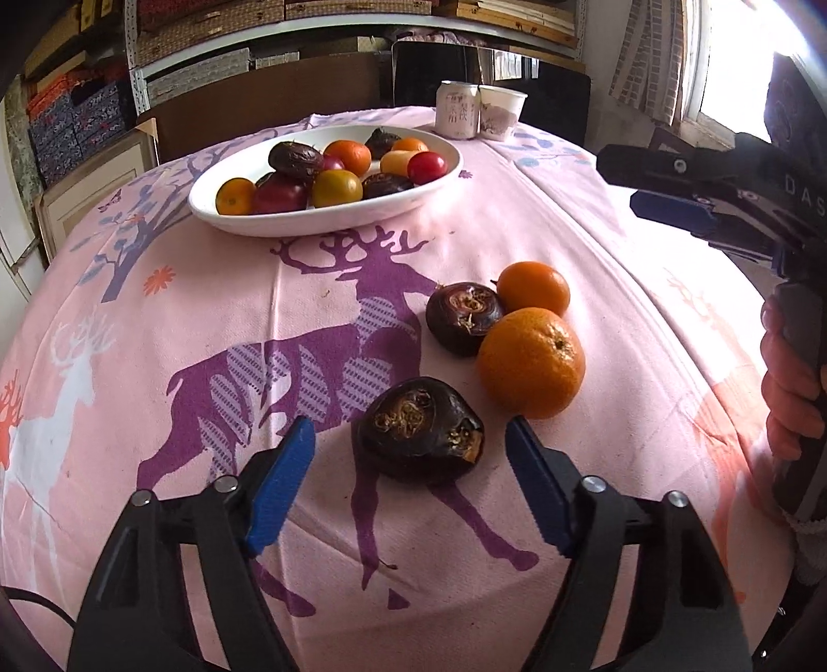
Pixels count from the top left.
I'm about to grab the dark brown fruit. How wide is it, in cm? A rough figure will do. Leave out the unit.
4
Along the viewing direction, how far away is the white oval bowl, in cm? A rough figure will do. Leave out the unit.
19
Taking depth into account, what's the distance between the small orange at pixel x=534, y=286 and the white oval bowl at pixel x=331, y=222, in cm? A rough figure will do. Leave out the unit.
13
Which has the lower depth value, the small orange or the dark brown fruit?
dark brown fruit
